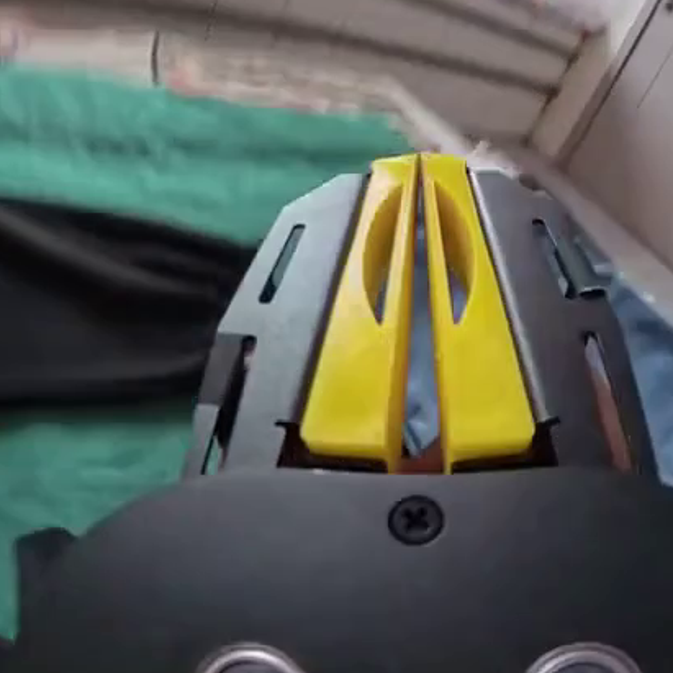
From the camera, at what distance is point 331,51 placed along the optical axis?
5.919 ft

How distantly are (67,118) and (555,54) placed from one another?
2.95 m

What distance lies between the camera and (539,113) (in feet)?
9.20

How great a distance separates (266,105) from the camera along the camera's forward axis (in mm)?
947

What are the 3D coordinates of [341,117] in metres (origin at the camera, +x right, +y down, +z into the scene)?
(-0.001, -0.510, 1.010)

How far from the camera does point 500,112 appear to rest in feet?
8.64

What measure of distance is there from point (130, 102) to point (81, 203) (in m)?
0.28

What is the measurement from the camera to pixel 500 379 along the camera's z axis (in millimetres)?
71

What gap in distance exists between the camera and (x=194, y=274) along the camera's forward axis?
2.024ft

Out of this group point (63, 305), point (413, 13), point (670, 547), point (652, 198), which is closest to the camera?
point (670, 547)

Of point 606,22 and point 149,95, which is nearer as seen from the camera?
point 149,95

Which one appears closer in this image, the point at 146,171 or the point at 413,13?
the point at 146,171

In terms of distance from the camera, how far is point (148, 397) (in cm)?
49.2

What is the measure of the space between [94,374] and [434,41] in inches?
88.52

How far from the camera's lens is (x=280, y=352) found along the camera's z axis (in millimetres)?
80

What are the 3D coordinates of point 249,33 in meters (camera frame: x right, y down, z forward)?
(-0.411, -1.186, 1.606)

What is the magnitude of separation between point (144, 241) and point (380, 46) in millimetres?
1823

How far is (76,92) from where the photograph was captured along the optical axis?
2.346 ft

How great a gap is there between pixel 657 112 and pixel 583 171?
0.69 metres

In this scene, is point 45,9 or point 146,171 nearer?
point 146,171

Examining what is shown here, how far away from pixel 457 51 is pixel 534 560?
2.61 m

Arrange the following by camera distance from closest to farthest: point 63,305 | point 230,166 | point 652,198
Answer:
point 63,305 < point 230,166 < point 652,198

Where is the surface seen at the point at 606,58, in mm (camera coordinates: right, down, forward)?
(1792, -1764, 2298)
